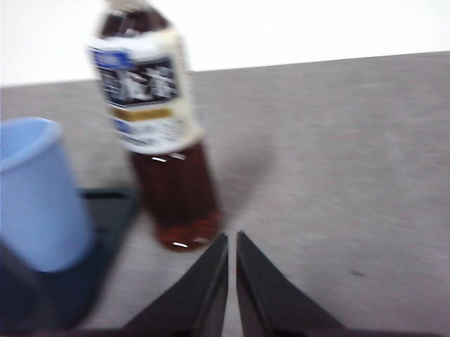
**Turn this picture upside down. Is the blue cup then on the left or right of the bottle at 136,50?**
right

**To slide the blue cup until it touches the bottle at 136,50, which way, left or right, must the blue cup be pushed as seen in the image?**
right

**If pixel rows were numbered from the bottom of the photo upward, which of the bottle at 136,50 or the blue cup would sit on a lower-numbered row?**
the blue cup

